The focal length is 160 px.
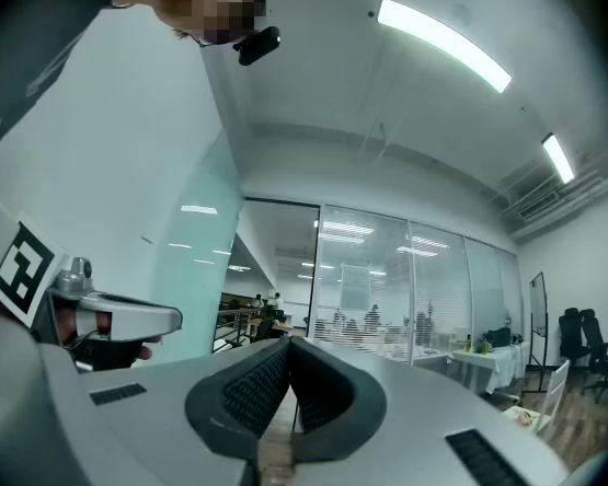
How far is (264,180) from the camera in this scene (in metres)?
1.972

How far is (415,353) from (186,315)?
220.3 cm

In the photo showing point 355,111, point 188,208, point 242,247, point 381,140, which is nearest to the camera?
point 188,208

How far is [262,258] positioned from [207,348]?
7.579 feet

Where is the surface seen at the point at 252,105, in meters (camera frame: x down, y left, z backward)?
(-1.805, 0.621, -1.769)

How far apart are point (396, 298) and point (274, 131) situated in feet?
9.049

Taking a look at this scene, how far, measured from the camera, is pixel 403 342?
1453 millimetres

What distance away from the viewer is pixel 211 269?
1.304 m

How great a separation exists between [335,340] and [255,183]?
1972 mm

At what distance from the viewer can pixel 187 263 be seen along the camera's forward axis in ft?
3.163

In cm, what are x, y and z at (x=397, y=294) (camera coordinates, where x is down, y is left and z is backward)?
(54.4, -101.5, -163.2)

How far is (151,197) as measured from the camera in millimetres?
629

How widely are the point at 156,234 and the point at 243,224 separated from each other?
1897 millimetres

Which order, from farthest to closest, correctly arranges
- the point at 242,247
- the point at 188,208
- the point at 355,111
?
1. the point at 242,247
2. the point at 355,111
3. the point at 188,208

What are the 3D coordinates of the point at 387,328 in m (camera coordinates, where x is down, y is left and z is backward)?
(0.866, -0.876, -1.500)

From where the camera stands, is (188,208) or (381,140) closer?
(188,208)

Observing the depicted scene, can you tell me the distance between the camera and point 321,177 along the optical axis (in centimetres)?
205.7

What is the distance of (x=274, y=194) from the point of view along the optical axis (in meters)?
1.900

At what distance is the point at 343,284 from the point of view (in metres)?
1.632

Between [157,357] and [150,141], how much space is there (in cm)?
117.9

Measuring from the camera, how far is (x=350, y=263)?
171.1 centimetres

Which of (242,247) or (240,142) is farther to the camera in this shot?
(242,247)

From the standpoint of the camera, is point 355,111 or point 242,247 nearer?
point 355,111
